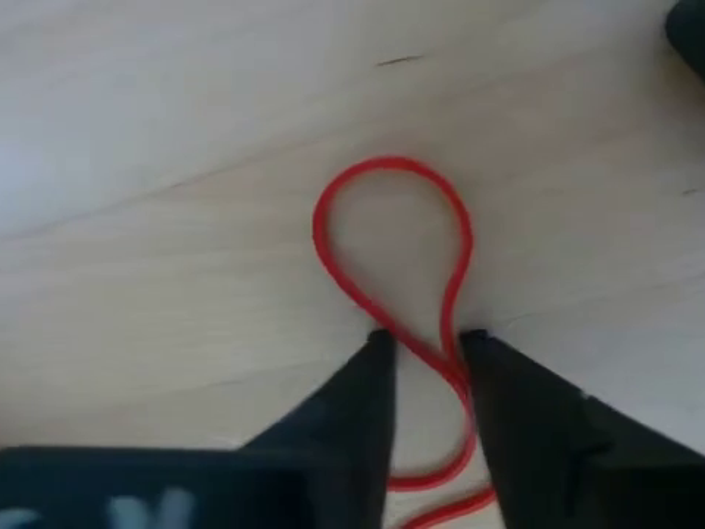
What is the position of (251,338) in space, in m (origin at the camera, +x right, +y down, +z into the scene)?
(-0.021, 0.015, 0.100)

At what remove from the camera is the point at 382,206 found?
85 mm

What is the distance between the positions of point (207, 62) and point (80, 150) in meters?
0.030

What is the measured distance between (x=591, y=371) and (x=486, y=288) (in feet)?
0.092

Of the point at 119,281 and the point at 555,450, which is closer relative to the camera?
the point at 555,450

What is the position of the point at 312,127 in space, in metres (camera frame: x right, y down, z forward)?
(-0.007, -0.023, 0.081)

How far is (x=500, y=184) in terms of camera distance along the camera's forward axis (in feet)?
0.263

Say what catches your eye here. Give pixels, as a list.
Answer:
- red rubber band (394, 234)

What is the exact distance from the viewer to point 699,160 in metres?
0.074

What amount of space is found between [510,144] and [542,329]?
3.6cm

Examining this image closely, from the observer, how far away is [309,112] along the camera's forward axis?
0.264ft

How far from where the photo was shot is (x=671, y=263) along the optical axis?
0.081m

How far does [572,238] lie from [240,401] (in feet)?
0.253

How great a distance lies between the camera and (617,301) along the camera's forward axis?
0.281 ft

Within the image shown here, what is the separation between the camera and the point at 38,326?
107mm

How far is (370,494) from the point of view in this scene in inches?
2.58

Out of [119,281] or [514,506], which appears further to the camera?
[119,281]
